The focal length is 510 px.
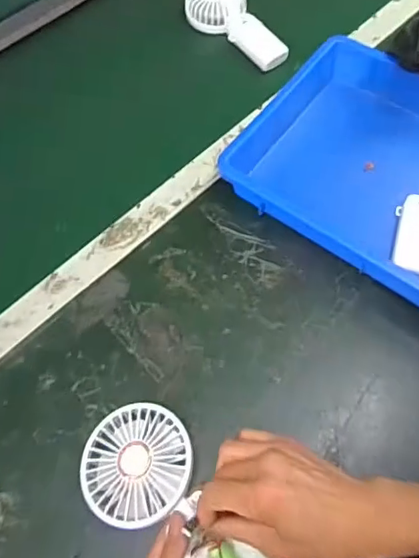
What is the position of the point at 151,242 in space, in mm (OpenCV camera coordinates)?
(-64, -43, 569)

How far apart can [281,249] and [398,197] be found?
0.516 feet

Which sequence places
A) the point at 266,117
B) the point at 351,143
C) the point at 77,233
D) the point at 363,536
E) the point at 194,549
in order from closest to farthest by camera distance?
the point at 363,536
the point at 194,549
the point at 266,117
the point at 351,143
the point at 77,233

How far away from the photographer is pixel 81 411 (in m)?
0.510

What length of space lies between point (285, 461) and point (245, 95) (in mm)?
504

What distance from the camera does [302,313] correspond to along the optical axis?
1.703ft

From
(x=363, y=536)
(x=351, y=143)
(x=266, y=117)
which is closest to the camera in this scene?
(x=363, y=536)

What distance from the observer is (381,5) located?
2.267ft

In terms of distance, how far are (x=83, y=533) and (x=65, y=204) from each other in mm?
374

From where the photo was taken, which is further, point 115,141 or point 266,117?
point 115,141

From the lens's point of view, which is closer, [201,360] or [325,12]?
[201,360]

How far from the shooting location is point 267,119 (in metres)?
0.554

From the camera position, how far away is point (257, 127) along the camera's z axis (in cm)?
54.7

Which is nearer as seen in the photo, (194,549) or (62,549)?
(194,549)

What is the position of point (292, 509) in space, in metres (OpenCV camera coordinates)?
(0.056, 0.151, 0.371)

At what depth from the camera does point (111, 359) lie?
0.522 metres

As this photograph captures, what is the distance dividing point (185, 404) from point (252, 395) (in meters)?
0.062

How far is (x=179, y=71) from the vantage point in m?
0.690

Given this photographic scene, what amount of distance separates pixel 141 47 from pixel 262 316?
42.9 centimetres

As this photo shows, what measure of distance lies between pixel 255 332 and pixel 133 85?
0.385 meters

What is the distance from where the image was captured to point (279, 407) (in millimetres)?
493

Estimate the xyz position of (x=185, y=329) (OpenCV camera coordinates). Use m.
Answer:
(-0.024, 0.047, 0.526)

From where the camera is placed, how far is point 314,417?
0.486 m
